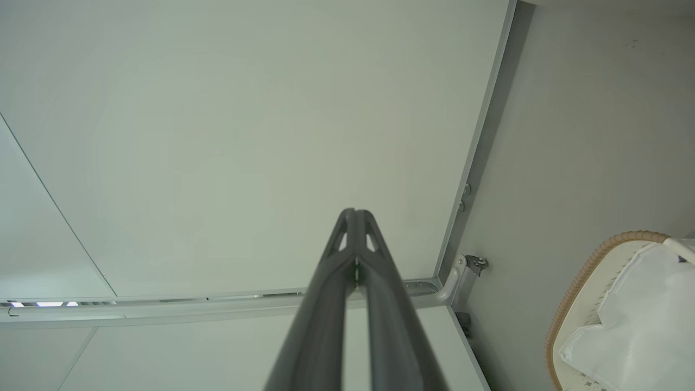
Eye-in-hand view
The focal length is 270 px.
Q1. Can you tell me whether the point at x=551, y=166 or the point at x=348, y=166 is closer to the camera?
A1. The point at x=551, y=166.

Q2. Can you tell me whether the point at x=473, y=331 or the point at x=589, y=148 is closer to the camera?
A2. The point at x=589, y=148.

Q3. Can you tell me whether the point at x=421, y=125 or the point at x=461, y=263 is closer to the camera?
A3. The point at x=421, y=125.

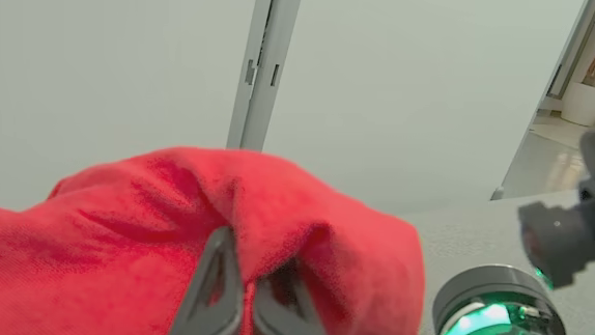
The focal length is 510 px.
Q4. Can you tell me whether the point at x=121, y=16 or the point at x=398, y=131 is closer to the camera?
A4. The point at x=121, y=16.

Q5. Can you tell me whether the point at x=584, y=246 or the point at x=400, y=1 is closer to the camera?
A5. The point at x=584, y=246.

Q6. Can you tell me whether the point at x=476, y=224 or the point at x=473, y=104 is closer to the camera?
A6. The point at x=476, y=224.

